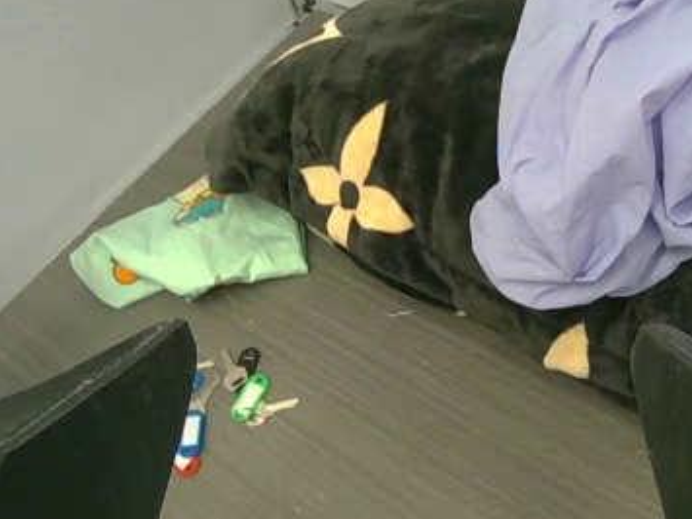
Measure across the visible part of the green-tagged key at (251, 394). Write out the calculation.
Real span ≈ 4.7 cm
Edges: (236, 418), (264, 376)
Span in pixels = √((264 − 236)² + (418 − 376)²) = 50 px
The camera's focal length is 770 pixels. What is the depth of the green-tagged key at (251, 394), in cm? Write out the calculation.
Distance = focal length × real span ÷ span in pixels = 770 × 4.7 ÷ 50 = 72.4 cm
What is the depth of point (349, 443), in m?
0.679
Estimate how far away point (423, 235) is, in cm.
61.6
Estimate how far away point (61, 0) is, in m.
0.865
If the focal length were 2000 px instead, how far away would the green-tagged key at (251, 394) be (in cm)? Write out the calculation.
Distance = focal length × real span ÷ span in pixels = 2000 × 4.7 ÷ 50 = 188.0 cm
